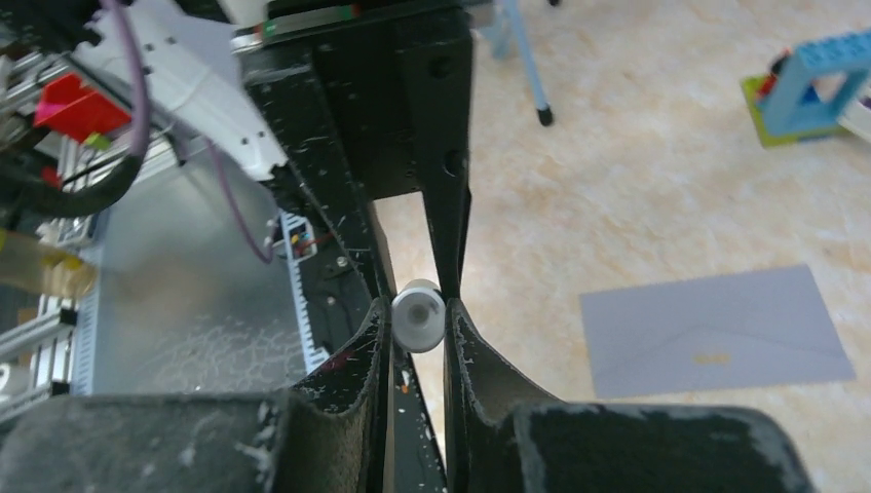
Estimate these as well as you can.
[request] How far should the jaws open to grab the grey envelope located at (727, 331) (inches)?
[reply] 4.3 inches
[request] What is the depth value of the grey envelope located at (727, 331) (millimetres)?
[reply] 434 millimetres
